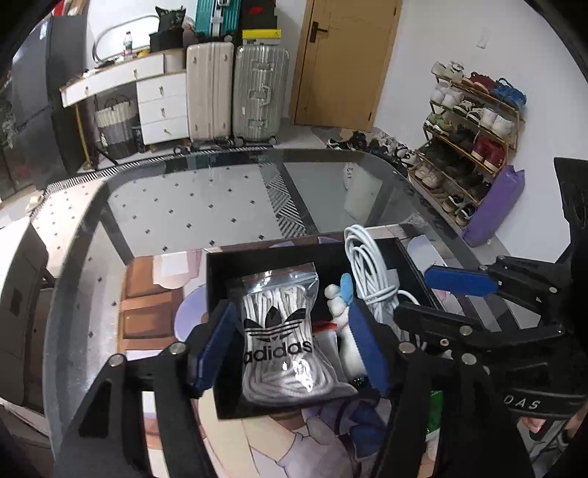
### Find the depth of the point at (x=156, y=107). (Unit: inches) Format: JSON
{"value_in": 41.6}

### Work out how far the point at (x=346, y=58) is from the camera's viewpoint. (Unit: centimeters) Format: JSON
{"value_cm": 147.1}

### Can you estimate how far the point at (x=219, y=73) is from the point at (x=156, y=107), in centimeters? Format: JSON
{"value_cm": 46.3}

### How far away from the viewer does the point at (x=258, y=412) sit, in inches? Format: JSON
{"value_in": 3.8}

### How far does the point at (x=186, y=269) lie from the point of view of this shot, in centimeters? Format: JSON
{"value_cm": 22.9}

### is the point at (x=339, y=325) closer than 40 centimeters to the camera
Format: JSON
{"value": true}

